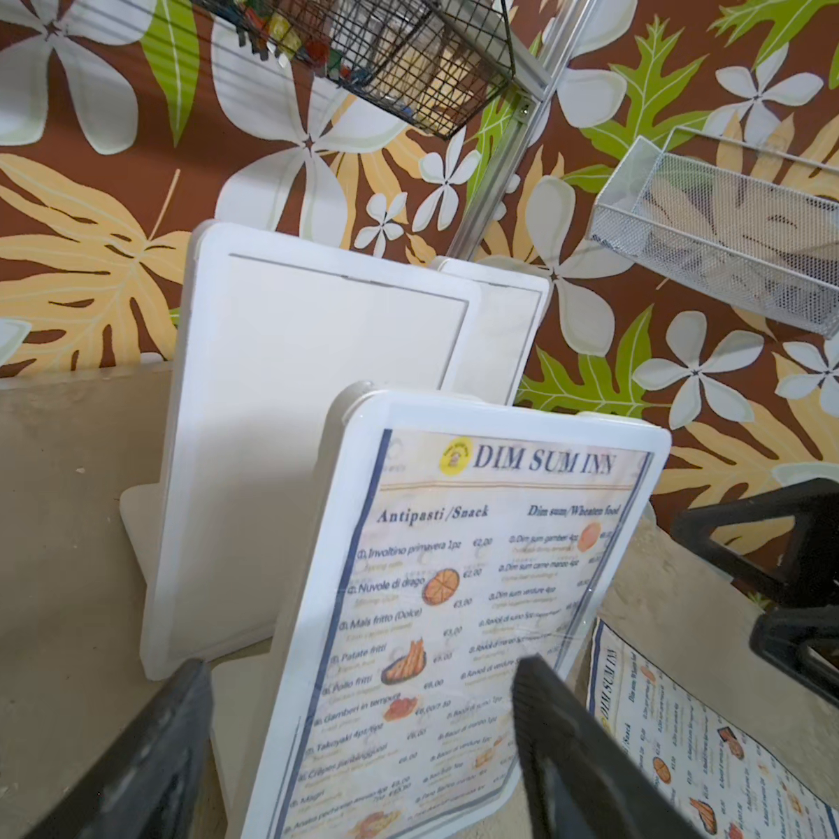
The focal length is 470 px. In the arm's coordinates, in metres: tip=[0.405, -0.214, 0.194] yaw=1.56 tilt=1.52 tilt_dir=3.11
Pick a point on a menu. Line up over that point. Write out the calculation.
Menu: at (492, 519)
Where the gripper would land: below the image
Error right in the image ~ 0.050 m
Error up in the image ~ 0.071 m
Image right, in the arm's axes = (cos(yaw), sin(yaw)) = (cos(1.56), sin(1.56)) = (0.011, 1.000)
Image up, in the arm's axes = (-sin(yaw), cos(yaw)) = (-1.000, 0.011)
Move = error right * image right + error up * image up = 0.050 * (0.011, 1.000) + 0.071 * (-1.000, 0.011) = (-0.070, 0.051) m
Goal = tip + move = (0.405, -0.214) + (-0.070, 0.051) = (0.335, -0.163) m
Distance to move = sqrt((-0.070)**2 + 0.051**2) = 0.087 m
Lined up before moving (within 0.02 m)? 0.087 >= 0.02, so no
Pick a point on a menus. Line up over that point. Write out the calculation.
Menus: at (720, 779)
Where the gripper would land: below the image
Error right in the image ~ 0.353 m
Error up in the image ~ 0.116 m
Image right, in the arm's axes = (cos(yaw), sin(yaw)) = (cos(1.56), sin(1.56)) = (0.011, 1.000)
Image up, in the arm's axes = (-sin(yaw), cos(yaw)) = (-1.000, 0.011)
Move = error right * image right + error up * image up = 0.353 * (0.011, 1.000) + 0.116 * (-1.000, 0.011) = (-0.112, 0.354) m
Goal = tip + move = (0.405, -0.214) + (-0.112, 0.354) = (0.293, 0.140) m
Distance to move = sqrt((-0.112)**2 + 0.354**2) = 0.371 m
Lined up before moving (within 0.02 m)? 0.371 >= 0.02, so no
